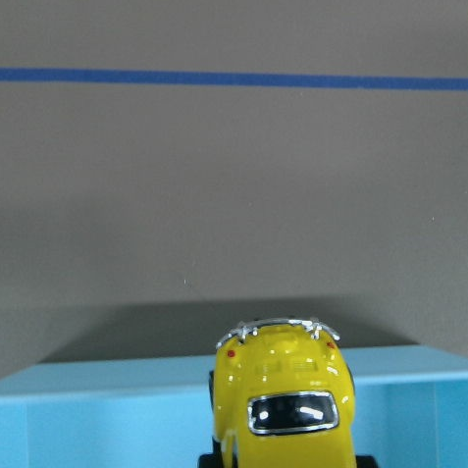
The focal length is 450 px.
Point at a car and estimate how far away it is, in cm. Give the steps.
Position in the image: (283, 393)
Edges: (210, 392), (354, 392)
Span in the image = 354 − 210 = 144 px
Real span ≈ 4.9 cm
Distance = focal length × real span ÷ span in the image = 450 × 4.9 ÷ 144 = 15.3 cm
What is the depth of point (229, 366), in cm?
15.6
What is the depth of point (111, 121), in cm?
33.9
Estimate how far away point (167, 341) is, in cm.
33.9
